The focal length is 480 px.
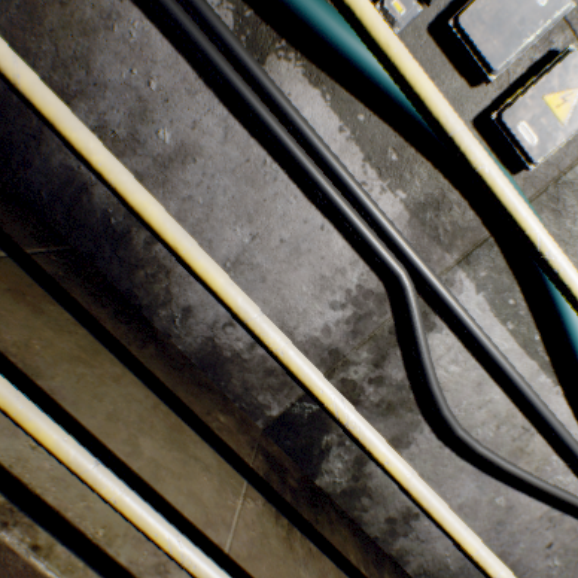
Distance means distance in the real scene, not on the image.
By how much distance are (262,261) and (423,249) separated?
30.3 inches

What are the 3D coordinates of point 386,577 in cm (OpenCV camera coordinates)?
(50, 146, 226)

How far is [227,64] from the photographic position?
2.10m

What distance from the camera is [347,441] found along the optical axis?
7.93ft

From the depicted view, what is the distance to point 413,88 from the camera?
832 millimetres

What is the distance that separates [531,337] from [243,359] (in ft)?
4.73

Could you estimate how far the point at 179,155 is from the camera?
7.48 feet

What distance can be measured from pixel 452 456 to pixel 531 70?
187cm

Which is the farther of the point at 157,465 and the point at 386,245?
the point at 386,245

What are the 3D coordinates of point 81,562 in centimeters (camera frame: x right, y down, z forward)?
(-48, 64, 112)

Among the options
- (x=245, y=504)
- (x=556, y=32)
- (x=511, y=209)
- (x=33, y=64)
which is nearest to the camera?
(x=511, y=209)

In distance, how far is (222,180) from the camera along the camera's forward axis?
228cm

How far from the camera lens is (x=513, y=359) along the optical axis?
89.8 inches

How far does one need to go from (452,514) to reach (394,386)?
1.43 metres

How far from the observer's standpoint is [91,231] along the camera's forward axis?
2.36m

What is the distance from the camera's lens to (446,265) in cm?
224

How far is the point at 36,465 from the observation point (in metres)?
1.24

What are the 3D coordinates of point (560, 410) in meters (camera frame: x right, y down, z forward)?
(1.42, 0.63, 2.30)

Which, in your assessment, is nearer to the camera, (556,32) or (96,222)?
(556,32)

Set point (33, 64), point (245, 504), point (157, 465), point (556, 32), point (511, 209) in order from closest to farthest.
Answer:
point (511, 209), point (157, 465), point (245, 504), point (556, 32), point (33, 64)

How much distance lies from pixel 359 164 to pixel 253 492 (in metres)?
1.51

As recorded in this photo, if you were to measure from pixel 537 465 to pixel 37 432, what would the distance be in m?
2.38

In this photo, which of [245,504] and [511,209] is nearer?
[511,209]
